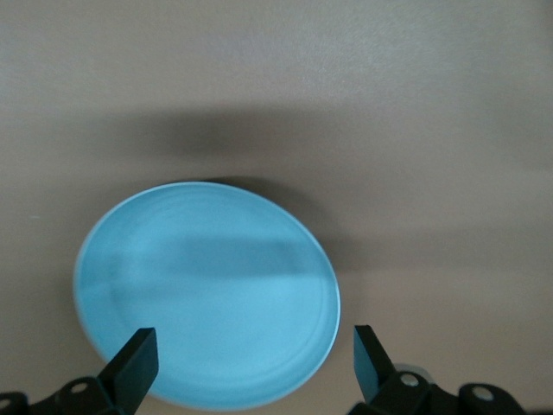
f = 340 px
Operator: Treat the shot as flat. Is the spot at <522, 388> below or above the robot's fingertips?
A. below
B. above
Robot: A. below
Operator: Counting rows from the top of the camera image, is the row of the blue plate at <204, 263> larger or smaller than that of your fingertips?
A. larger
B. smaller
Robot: B. smaller
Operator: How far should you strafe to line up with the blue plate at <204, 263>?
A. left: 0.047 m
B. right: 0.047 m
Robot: A. left: 0.047 m
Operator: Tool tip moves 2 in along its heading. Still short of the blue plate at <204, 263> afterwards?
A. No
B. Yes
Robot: B. Yes
